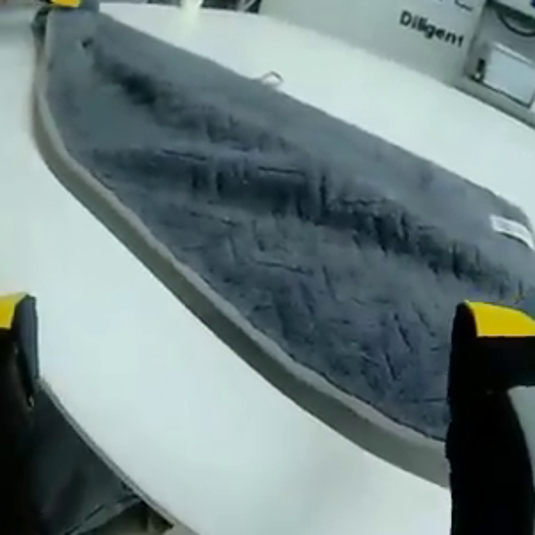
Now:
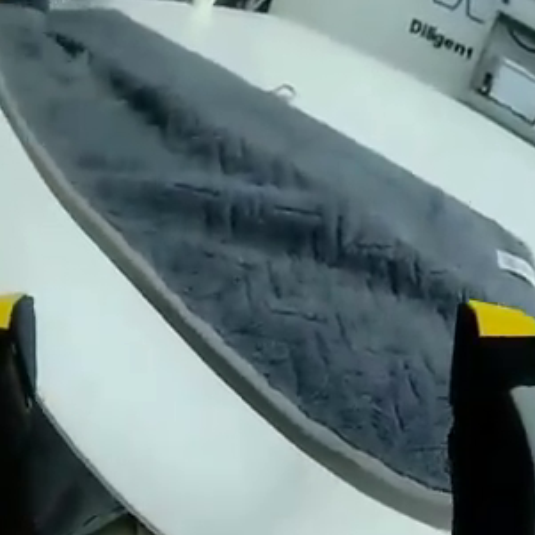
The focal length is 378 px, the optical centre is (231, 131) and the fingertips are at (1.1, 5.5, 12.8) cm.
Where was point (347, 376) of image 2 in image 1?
[333, 324]
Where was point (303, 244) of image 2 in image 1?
[287, 202]
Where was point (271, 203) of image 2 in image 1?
[255, 165]
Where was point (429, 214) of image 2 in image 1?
[419, 184]
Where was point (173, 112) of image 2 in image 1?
[161, 93]
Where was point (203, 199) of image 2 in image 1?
[189, 164]
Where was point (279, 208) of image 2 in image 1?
[263, 169]
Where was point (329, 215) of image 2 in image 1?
[312, 175]
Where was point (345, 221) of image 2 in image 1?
[329, 180]
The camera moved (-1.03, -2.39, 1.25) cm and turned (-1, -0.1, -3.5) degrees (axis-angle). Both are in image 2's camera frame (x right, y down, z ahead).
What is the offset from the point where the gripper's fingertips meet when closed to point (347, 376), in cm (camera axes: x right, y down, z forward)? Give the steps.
Match in image 1: (333, 324)
Lens distortion: too large to triangulate
Estimated depth ≈ 13.7 cm
Right of the camera ≈ 5.2 cm
Down from the camera ≈ 11.0 cm
From the fingertips = (right, down, depth) − fingertips = (5.2, 11.0, 13.7) − (1.1, 5.5, 12.8) = (4.1, 5.5, 0.9) cm
If I closed now, would that point be between the fingertips? no
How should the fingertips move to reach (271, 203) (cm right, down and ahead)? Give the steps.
Match in image 1: (255, 165)
Lens distortion: small
With the camera's turn undone = (255, 165) rotated by (1, 0.1, 3.5) degrees = (254, 160)
Parallax in y = 160 − 203 = -43 px
Pixels from centre = 160 − 131 = 29 px
Depth = (focal length × move down − pixels from centre × move ahead) ÷ parallax = (378 × (-2.39) − 29 × 1.25) ÷ (-43) = (-903.42 − 36.25) ÷ (-43) = -939.67 ÷ (-43) = 21.9 cm
Right of the camera = (x − centre x) × depth ÷ focal length = (271 − 231) × 21.9 ÷ 378 = 2.3 cm
Down from the camera = (y − centre y) × depth ÷ focal length = (203 − 131) × 21.9 ÷ 378 = 4.2 cm
From the fingertips = (right, down, depth) − fingertips = (2.3, 4.2, 21.9) − (1.1, 5.5, 12.8) = (1.2, -1.3, 9.1) cm
If I closed now, would that point be between the fingertips? no
